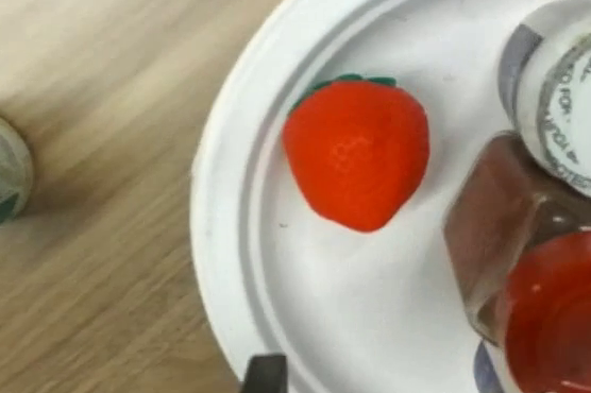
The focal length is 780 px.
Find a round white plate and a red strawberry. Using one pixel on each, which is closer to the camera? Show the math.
Round white plate: pixel (368, 336), depth ≈ 29.4 cm
Red strawberry: pixel (355, 155), depth ≈ 22.7 cm
Comparison: 22.7 < 29.4
Answer: red strawberry
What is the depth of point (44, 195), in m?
0.28
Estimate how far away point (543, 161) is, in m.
0.19
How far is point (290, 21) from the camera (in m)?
0.23
